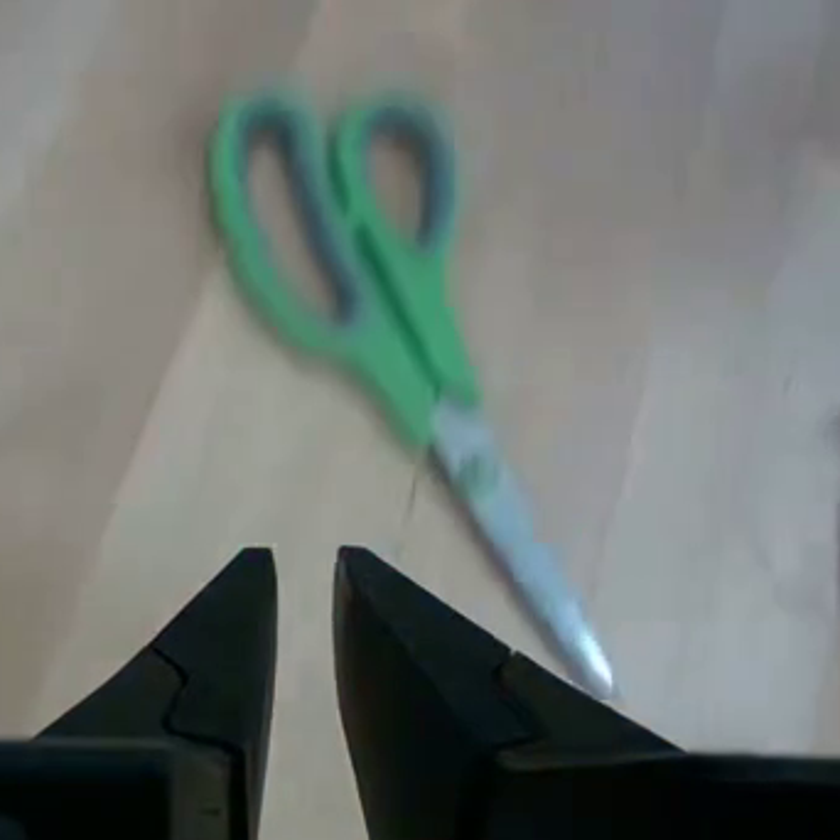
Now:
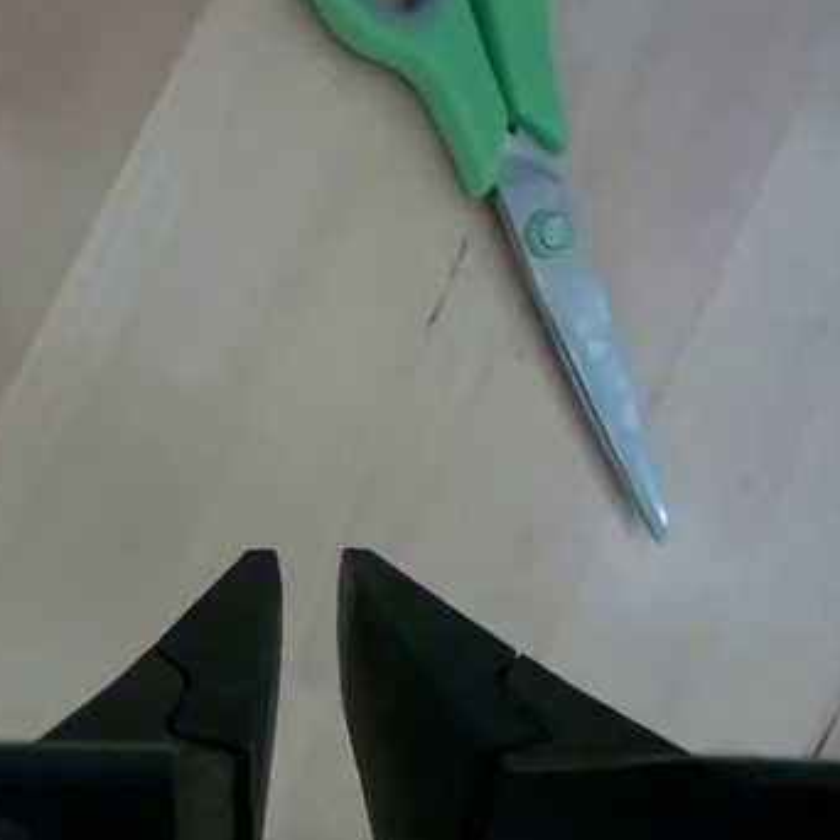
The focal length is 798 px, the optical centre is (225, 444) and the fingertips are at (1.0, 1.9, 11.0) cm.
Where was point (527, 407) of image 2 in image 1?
[485, 614]
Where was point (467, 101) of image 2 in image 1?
[395, 382]
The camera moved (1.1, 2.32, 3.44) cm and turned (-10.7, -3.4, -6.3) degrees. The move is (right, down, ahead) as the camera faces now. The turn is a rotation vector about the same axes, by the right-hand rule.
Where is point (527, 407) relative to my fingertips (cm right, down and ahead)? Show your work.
Match in image 1: (485, 614)
Lens distortion: small
Without the rotation = (485, 614) rotated by (10.7, 3.4, 6.3) degrees = (519, 494)
Shift in y = 494 - 407 = 87 px
Pixels from centre = 494 - 444 = 50 px
Depth = (focal length · move down - pixels from centre · move ahead) / shift = (798 · 2.32 - 50 · 3.44) / 87 = (1851.36 - 172) / 87 = 1679.36 / 87 = 19.3 cm
Right of the camera = (x - centre x) · depth / focal length = (527 - 225) · 19.3 / 798 = 7.3 cm
Down from the camera = (y - centre y) · depth / focal length = (407 - 444) · 19.3 / 798 = -0.9 cm
Offset = (right, down, depth) - fingertips = (7.3, -0.9, 19.3) - (1.0, 1.9, 11.0) = (6.3, -2.8, 8.3) cm
If I closed now, would that point be between the fingertips? no
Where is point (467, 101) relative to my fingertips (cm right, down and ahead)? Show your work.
Match in image 1: (395, 382)
Lens distortion: small
Without the rotation = (395, 382) rotated by (10.7, 3.4, 6.3) degrees = (466, 249)
Shift in y = 249 - 101 = 148 px
Pixels from centre = 249 - 444 = -195 px
Depth = (focal length · move down - pixels from centre · move ahead) / shift = (798 · 2.32 - (-195) · 3.44) / 148 = (1851.36 - (-670.8)) / 148 = 2522.16 / 148 = 17.0 cm
Right of the camera = (x - centre x) · depth / focal length = (467 - 225) · 17.0 / 798 = 5.2 cm
Down from the camera = (y - centre y) · depth / focal length = (101 - 444) · 17.0 / 798 = -7.3 cm
Offset = (right, down, depth) - fingertips = (5.2, -7.3, 17.0) - (1.0, 1.9, 11.0) = (4.2, -9.2, 6.0) cm
If I closed now, would that point be between the fingertips? no
